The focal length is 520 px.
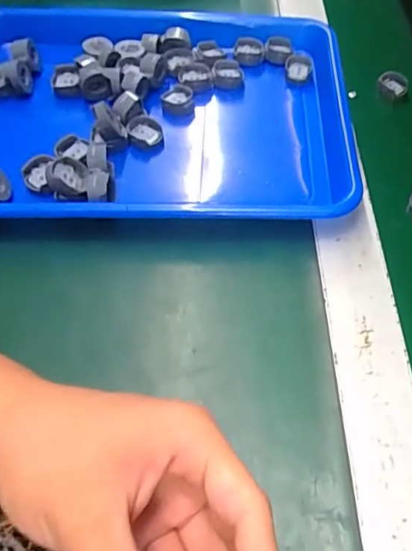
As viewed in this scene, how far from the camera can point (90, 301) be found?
378 mm

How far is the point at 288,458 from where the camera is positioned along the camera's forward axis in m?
0.291

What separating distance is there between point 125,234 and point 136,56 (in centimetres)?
19.0

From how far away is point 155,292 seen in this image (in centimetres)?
37.1

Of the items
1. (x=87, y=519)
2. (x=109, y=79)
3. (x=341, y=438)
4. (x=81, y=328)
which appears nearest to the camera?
(x=87, y=519)

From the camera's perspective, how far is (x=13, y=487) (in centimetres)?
20.3

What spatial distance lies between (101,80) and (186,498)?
1.185ft

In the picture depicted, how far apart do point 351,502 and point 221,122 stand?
323 millimetres

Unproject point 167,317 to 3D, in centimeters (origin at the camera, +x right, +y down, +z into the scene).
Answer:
(-2.3, 2.8, 35.7)

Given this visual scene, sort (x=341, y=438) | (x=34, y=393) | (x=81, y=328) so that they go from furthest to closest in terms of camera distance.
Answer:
(x=81, y=328) → (x=341, y=438) → (x=34, y=393)

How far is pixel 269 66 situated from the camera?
0.491 m

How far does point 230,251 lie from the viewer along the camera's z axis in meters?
0.383

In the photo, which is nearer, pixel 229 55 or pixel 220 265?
pixel 220 265

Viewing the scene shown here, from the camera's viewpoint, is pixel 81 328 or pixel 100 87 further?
pixel 100 87

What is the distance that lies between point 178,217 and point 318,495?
218mm

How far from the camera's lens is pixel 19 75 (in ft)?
1.576

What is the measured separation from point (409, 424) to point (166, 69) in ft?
1.180

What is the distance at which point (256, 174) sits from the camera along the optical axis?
0.412 m

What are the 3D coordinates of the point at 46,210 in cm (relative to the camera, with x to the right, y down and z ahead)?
(-10.4, -4.4, 37.8)

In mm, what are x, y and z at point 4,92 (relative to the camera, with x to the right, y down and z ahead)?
(-166, -156, 482)

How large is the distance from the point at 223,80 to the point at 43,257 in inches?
8.72

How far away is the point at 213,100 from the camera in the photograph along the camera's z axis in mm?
473

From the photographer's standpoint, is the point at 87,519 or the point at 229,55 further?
the point at 229,55
